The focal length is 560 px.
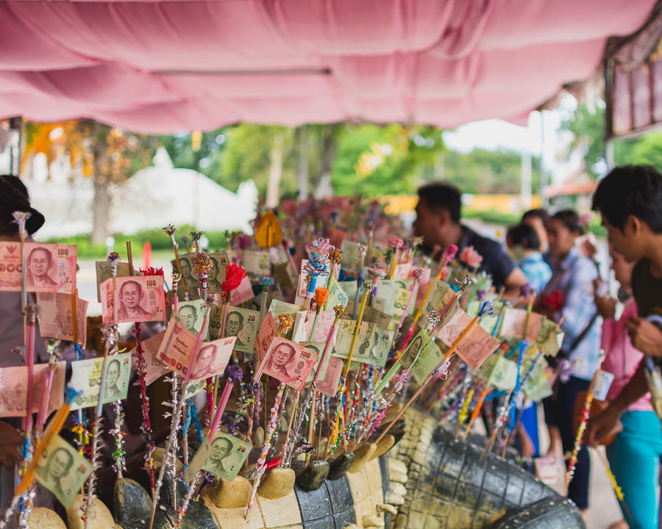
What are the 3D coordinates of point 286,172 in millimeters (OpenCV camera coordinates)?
(-1670, -3465, 20859)

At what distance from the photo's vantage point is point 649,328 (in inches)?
70.1

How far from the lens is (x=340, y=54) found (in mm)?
2457

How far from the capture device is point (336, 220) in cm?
316

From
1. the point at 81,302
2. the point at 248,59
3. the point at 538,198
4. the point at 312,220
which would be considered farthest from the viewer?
the point at 538,198

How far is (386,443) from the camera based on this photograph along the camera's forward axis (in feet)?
5.08

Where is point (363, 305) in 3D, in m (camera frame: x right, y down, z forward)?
(0.08, 0.10, 1.37)

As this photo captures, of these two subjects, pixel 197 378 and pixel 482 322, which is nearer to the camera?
pixel 197 378

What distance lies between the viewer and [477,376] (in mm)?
1947

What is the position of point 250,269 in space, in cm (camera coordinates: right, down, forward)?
(-27, 2, 188)

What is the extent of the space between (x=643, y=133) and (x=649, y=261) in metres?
1.61

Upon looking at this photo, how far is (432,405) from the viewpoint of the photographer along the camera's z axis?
201 cm

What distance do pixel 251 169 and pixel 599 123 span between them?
12362 mm

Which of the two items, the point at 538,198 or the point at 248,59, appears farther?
the point at 538,198

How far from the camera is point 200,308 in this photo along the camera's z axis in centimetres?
121

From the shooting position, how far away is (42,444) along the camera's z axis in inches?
37.9

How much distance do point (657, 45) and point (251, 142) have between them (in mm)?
11507

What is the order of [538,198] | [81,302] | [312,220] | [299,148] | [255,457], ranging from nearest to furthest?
[81,302], [255,457], [312,220], [299,148], [538,198]

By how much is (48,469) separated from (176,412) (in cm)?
27

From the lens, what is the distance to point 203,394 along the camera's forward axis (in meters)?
1.69

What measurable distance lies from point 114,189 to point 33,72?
1167 cm

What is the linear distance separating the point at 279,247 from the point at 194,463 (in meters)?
0.99

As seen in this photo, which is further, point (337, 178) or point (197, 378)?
point (337, 178)
